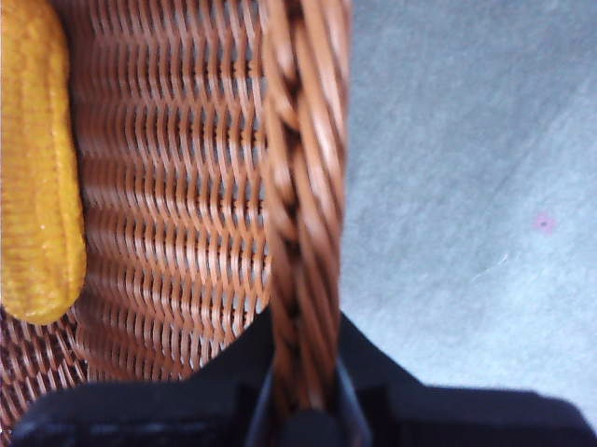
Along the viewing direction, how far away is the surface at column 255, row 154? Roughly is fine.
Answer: Around 16 cm.
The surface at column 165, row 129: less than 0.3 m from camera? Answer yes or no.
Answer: Yes.
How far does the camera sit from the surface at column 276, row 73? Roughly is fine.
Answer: Around 8 cm.
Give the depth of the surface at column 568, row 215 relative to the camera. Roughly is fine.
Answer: Around 22 cm.
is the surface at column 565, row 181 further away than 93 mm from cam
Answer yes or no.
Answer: Yes.
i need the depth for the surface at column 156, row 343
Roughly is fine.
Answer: Around 19 cm.
